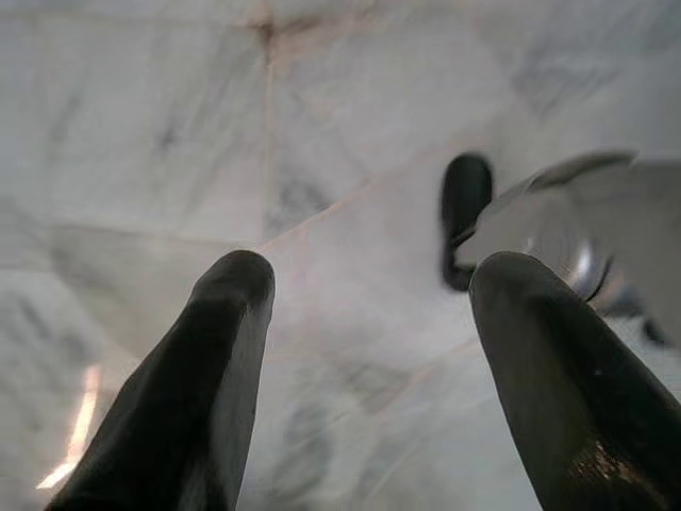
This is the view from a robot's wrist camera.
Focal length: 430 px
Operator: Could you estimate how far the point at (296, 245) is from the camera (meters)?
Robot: Its depth is about 0.650 meters.
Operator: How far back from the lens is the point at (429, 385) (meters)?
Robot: Its depth is about 0.668 meters.
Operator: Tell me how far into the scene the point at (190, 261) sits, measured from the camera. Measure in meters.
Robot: Maybe 0.678 meters.
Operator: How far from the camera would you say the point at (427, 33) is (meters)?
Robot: Close to 0.572 meters.
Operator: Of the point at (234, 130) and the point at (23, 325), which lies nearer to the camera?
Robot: That would be the point at (234, 130).
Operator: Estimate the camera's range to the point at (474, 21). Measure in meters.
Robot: 0.563 meters.
